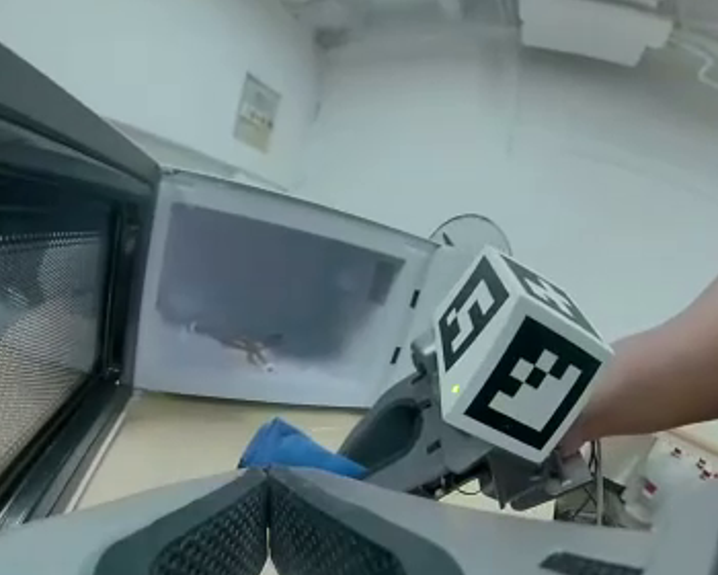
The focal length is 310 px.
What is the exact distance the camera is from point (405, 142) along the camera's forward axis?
102.21 inches

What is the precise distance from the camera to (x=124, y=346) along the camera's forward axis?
21.3 centimetres

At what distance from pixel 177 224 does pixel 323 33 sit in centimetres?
344.3

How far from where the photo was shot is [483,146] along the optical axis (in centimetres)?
235.3

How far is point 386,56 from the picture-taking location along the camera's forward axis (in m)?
2.66

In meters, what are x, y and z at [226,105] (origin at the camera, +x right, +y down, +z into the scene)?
(-0.903, -1.410, 2.036)

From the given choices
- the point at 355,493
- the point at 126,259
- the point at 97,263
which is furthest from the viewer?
the point at 126,259

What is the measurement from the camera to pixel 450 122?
2.45 meters

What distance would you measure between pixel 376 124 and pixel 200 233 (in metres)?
2.80

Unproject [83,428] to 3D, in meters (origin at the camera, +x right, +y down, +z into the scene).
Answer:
(-0.181, 0.098, 0.141)

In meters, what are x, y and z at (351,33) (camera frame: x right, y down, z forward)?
(0.098, -2.477, 2.700)

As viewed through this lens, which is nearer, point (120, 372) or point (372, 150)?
point (120, 372)

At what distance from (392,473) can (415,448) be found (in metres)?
0.02

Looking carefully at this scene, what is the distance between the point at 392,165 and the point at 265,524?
2.79 meters

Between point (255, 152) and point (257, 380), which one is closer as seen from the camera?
point (257, 380)

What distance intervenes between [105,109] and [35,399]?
202.2 centimetres

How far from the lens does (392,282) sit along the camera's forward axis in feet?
1.34

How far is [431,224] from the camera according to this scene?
2492 millimetres

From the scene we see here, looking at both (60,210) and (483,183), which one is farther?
(483,183)

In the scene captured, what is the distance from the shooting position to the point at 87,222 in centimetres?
13.8

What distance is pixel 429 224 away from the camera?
98.36 inches

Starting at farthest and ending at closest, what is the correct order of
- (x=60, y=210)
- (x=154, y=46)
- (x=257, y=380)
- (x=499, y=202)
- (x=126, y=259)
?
(x=499, y=202) > (x=154, y=46) > (x=257, y=380) > (x=126, y=259) > (x=60, y=210)

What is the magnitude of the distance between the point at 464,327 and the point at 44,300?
226mm
